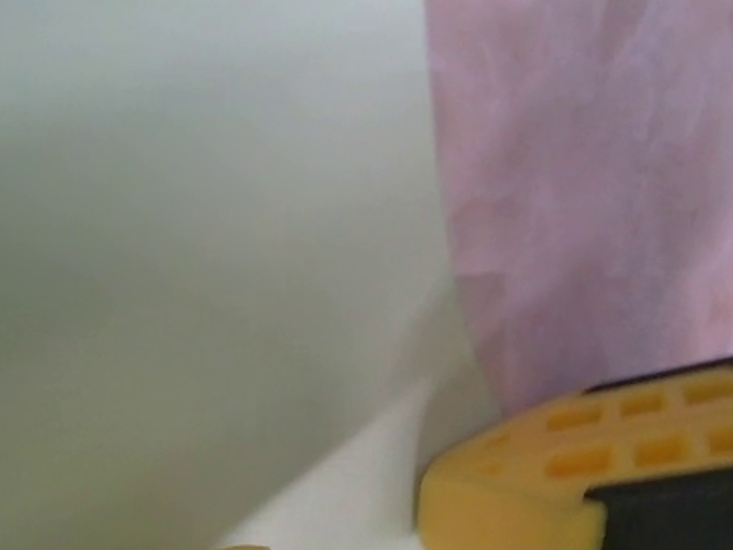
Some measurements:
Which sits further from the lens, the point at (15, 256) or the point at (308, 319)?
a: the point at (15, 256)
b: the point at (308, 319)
b
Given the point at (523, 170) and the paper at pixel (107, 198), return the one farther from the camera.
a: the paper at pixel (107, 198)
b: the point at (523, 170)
b
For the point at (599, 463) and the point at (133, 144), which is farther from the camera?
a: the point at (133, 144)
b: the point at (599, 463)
b
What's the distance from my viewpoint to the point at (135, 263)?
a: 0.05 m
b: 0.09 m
b
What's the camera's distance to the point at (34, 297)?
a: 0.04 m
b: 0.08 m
b
